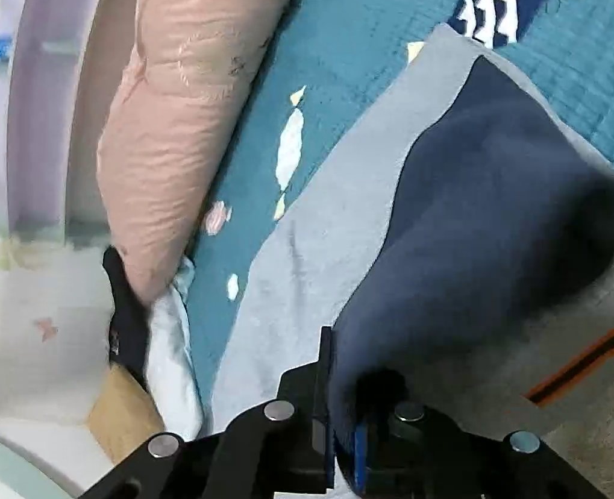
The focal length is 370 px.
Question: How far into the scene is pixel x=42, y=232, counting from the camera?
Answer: Close to 49.6in.

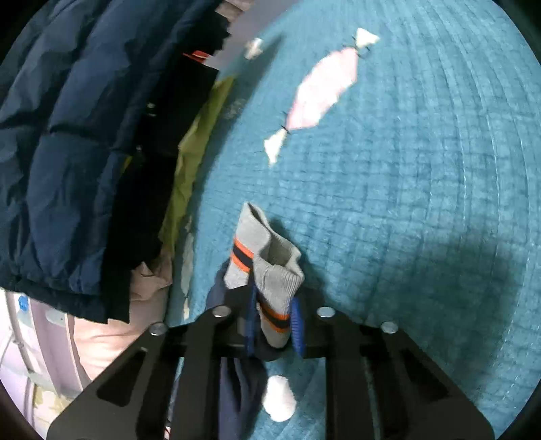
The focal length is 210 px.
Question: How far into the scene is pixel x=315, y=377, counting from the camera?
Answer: Close to 4.2in.

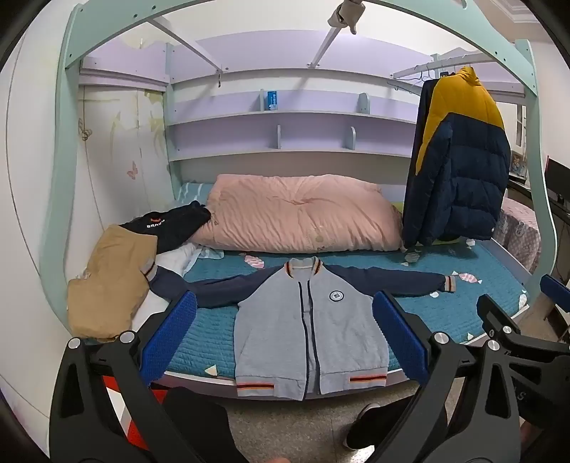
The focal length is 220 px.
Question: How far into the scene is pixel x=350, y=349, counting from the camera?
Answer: Close to 22.1in.

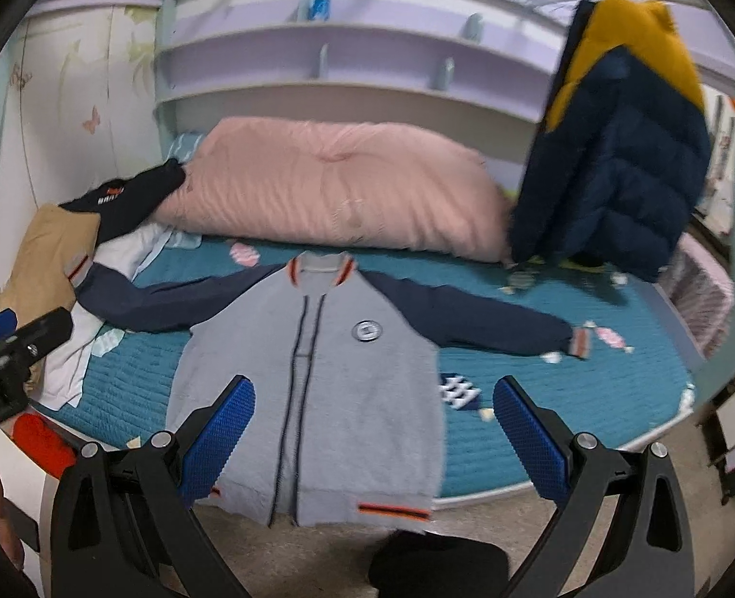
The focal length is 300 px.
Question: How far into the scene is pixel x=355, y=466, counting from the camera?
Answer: Close to 15.6in.

